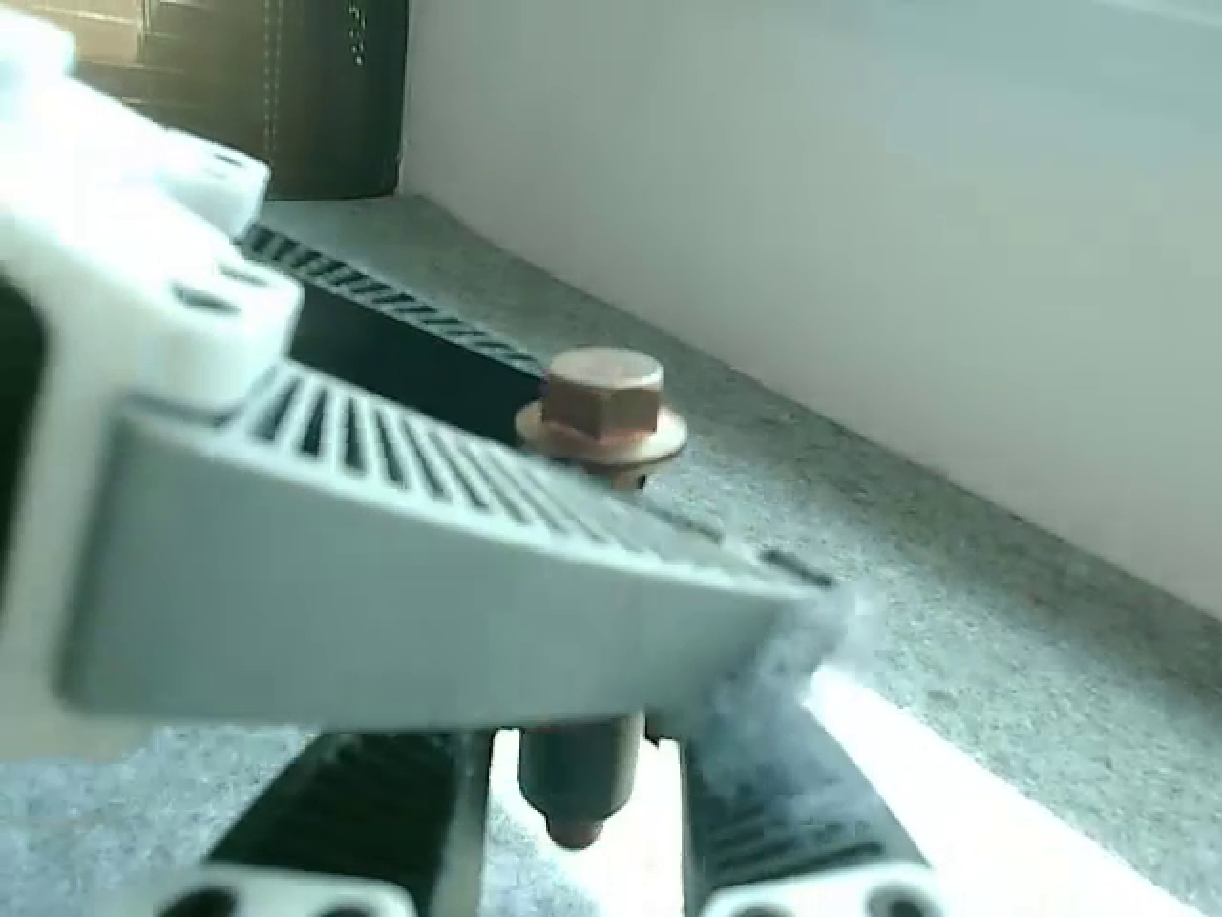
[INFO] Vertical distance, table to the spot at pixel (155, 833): 0.00 m
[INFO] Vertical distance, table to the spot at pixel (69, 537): 0.18 m
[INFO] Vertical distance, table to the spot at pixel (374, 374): 0.16 m
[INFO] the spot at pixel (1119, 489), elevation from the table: 0.04 m
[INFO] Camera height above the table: 0.22 m
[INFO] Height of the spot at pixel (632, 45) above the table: 0.17 m
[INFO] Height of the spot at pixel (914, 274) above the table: 0.10 m
